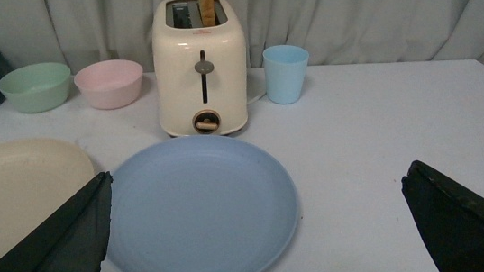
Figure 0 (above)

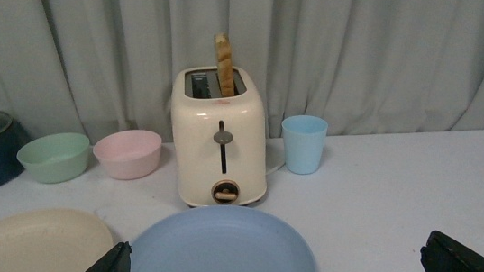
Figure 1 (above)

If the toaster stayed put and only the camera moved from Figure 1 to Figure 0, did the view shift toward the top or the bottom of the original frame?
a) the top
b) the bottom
b)
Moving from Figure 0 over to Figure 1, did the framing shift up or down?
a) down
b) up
b)
